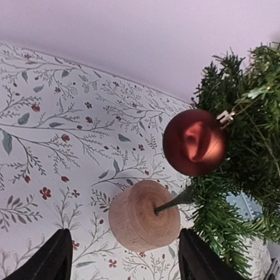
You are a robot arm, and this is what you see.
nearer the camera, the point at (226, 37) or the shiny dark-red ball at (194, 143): The shiny dark-red ball at (194, 143)
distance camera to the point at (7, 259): 16.7 cm
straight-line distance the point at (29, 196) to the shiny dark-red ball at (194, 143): 21.7 cm
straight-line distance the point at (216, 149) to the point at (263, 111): 4.8 cm
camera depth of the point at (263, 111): 12.7 cm
